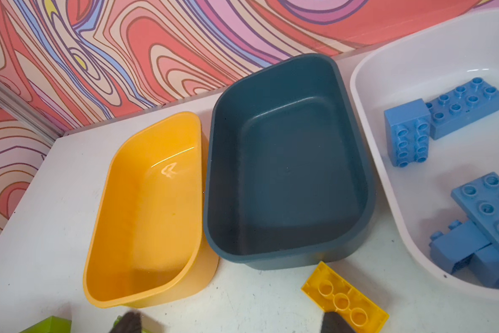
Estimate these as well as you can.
A robot computes the horizontal offset from the blue lego seen at (474, 99) to the yellow lego seen at (328, 288) in image pixels, with x increasing rightward. Is that offset positive or negative?
Negative
Is the blue lego seen at (474, 99) inside a full-height crop that spans from the image's left edge to the gripper?
No
Drag the yellow lego seen at (328, 288) horizontally toward the nearest side edge of the frame. Which of its sides is at the front, left or right?
Right
